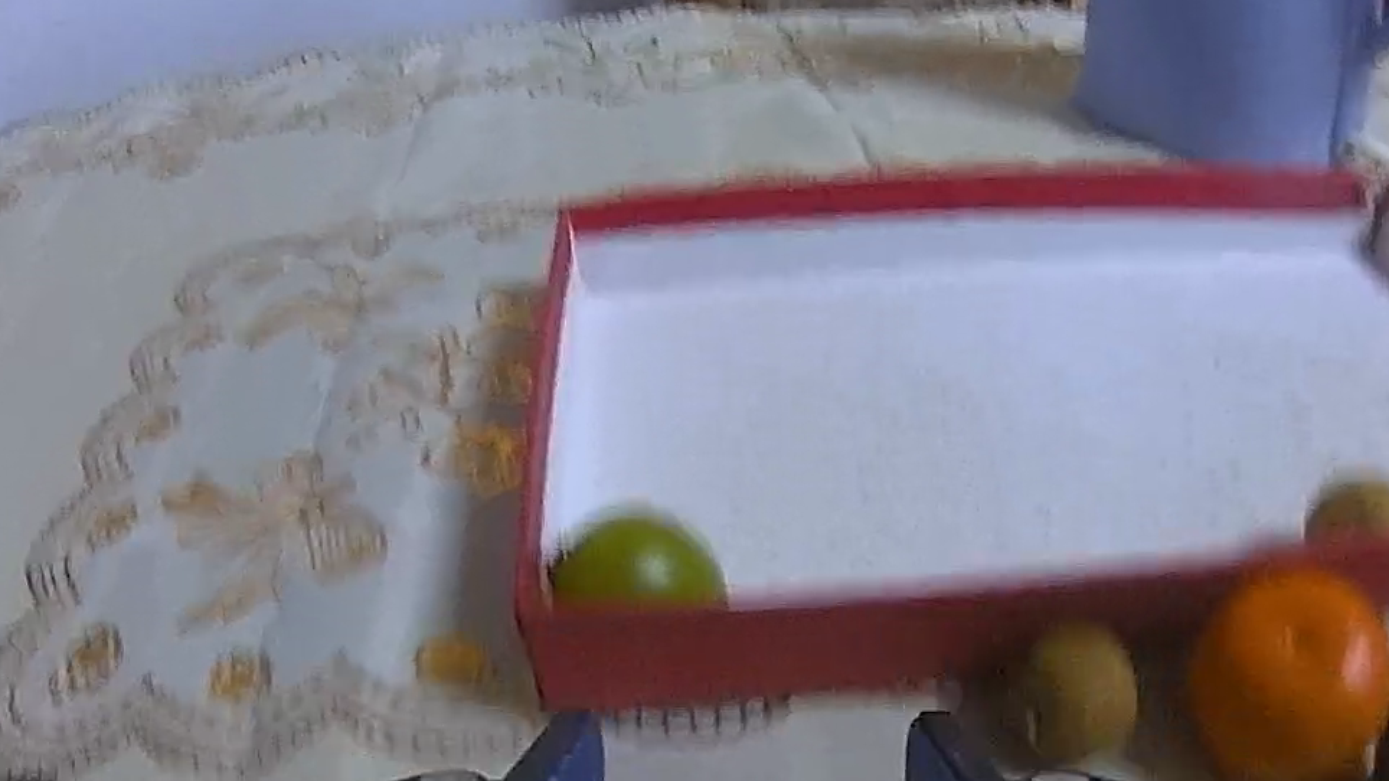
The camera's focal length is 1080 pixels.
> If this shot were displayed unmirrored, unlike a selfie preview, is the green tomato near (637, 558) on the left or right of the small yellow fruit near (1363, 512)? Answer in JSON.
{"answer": "left"}
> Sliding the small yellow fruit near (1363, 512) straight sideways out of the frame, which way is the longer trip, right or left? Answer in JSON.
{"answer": "left"}
